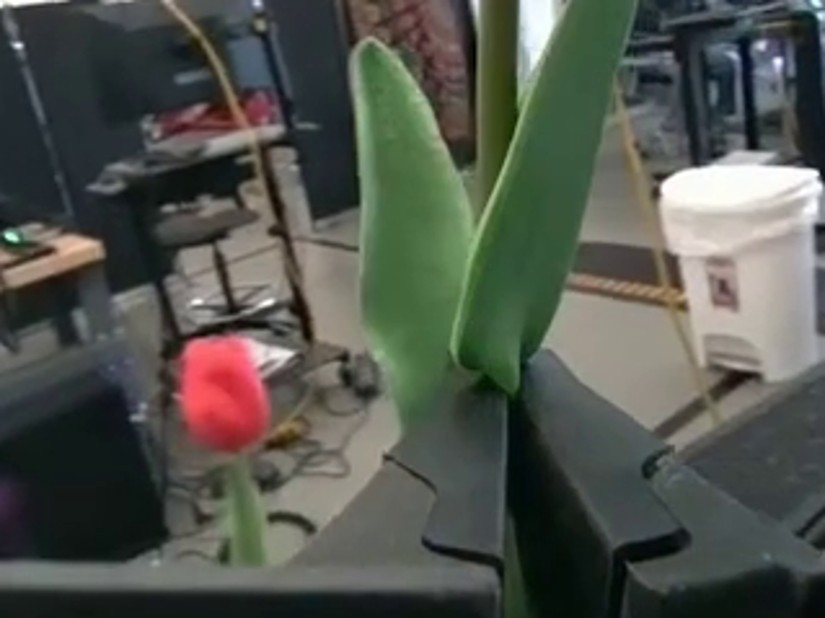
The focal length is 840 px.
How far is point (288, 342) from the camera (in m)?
3.31
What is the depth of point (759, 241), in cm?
236.8
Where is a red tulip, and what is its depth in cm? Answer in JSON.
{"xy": [223, 389], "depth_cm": 33.4}
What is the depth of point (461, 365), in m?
0.10
